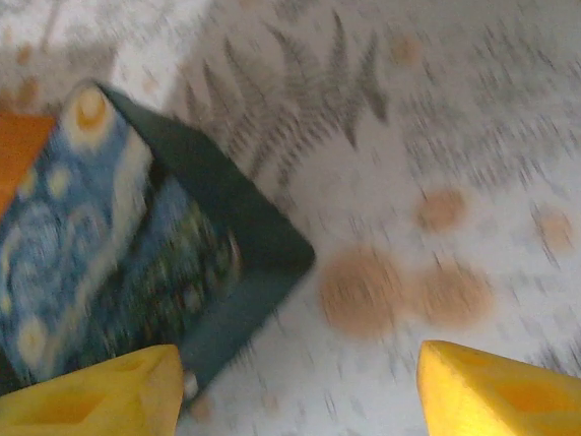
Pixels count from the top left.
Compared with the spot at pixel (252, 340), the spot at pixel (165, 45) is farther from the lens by 5.0 cm.
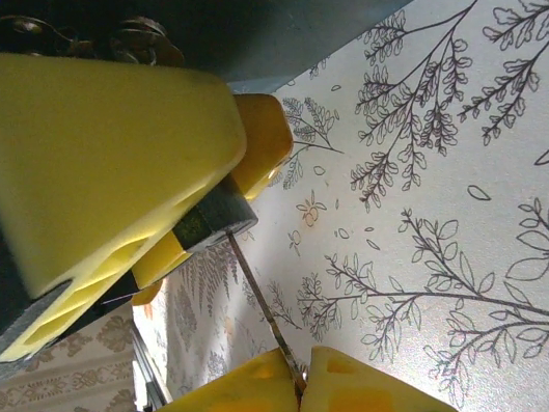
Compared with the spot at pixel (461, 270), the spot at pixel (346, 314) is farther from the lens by 4.1 cm.
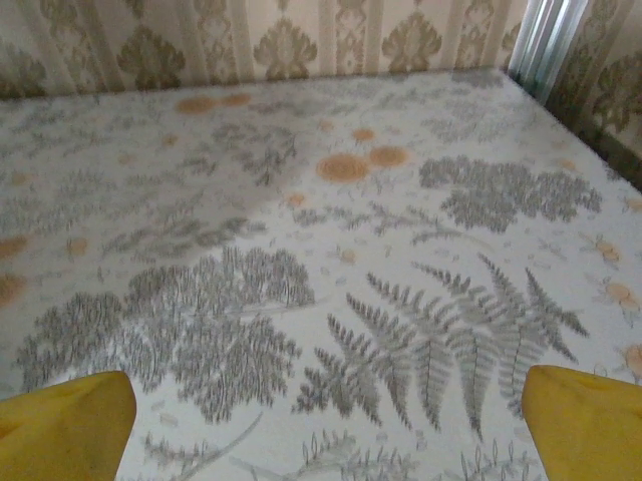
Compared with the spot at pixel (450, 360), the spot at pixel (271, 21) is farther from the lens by 20.7 cm.
